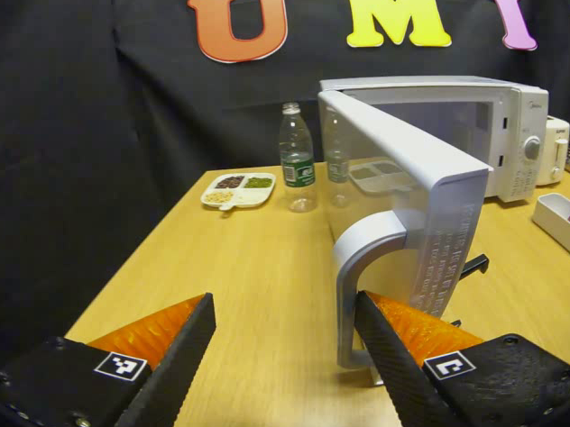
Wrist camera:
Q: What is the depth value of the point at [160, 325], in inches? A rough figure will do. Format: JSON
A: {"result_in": 4}
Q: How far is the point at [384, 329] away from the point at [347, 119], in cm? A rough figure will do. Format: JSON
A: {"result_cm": 17}
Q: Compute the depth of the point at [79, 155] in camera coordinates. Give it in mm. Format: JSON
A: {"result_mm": 620}
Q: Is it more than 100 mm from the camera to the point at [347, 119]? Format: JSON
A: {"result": true}
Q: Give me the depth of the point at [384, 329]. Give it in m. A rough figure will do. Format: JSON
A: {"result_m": 0.11}
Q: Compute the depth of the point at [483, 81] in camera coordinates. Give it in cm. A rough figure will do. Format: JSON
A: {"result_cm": 38}
